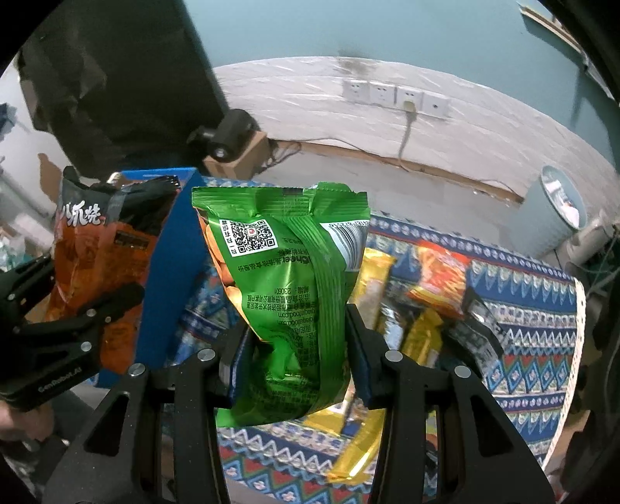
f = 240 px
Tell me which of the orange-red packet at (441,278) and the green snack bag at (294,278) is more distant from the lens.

the orange-red packet

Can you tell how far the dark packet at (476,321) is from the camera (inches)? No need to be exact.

about 9 inches

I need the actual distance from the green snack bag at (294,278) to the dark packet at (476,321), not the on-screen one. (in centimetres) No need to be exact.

about 26 centimetres

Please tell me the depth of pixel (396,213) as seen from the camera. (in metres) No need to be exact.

about 0.74 metres

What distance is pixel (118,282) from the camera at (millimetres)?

about 125 millimetres

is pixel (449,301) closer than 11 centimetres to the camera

no

